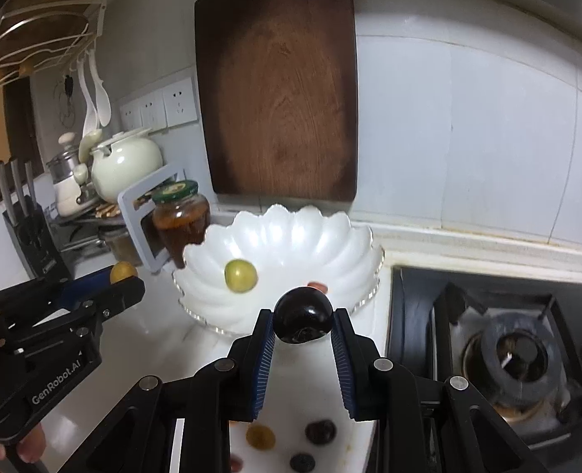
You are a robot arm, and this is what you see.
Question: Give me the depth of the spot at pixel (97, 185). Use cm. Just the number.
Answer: 38.9

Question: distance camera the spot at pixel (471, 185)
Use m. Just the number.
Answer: 0.339

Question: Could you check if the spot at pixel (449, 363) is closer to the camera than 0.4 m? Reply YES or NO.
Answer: YES.

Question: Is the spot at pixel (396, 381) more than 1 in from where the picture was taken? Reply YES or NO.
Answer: YES.

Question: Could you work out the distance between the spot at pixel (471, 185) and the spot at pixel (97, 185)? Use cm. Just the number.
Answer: 67.1

